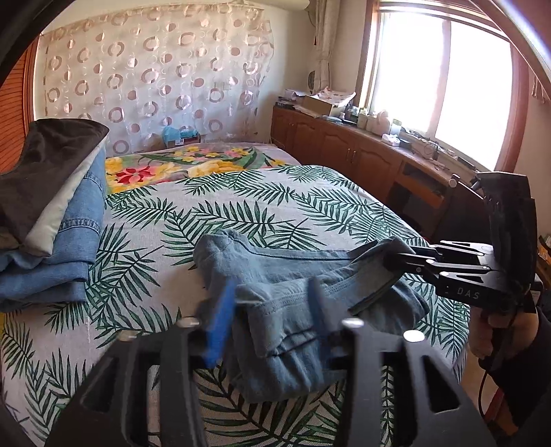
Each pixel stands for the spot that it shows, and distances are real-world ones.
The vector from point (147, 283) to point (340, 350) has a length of nineteen centimetres.
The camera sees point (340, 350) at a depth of six centimetres.
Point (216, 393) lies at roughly twelve centimetres from the camera.
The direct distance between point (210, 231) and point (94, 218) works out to fourteen centimetres.
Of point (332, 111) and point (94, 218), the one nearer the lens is point (94, 218).
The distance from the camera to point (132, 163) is ninety-four centimetres.
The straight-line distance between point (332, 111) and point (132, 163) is one hundred forty-nine centimetres.
